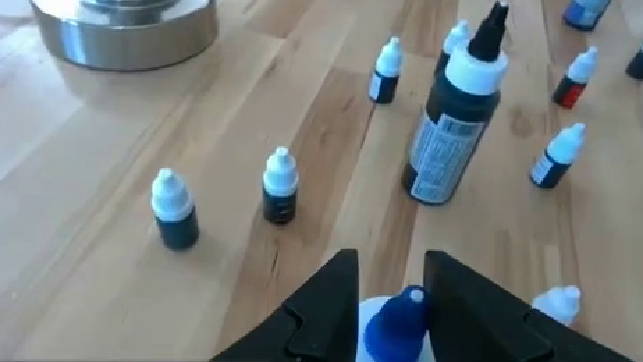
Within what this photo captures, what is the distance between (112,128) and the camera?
297 mm

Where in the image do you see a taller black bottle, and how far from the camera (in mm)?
[459,116], 224 mm

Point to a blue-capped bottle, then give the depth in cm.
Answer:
[391, 348], 10.1 cm

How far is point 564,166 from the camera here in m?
0.280

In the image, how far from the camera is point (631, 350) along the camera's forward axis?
22.2cm

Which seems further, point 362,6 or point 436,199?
point 362,6

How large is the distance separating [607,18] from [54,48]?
21.38 inches

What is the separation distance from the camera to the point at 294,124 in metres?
0.315

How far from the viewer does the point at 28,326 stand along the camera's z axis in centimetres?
20.9

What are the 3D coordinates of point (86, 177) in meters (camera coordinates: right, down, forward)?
(-0.134, -0.002, 0.269)

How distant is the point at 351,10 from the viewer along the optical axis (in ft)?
1.416

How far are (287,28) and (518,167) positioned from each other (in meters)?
0.226

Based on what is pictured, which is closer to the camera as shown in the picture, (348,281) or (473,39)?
(348,281)

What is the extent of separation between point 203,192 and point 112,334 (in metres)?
0.090

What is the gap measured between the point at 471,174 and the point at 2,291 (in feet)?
0.880

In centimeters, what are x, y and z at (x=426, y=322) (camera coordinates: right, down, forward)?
(2.3, 3.1, 9.7)

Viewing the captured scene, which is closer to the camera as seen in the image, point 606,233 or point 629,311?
point 629,311

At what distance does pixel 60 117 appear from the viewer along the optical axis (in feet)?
0.981

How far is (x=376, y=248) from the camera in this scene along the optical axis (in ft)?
0.828
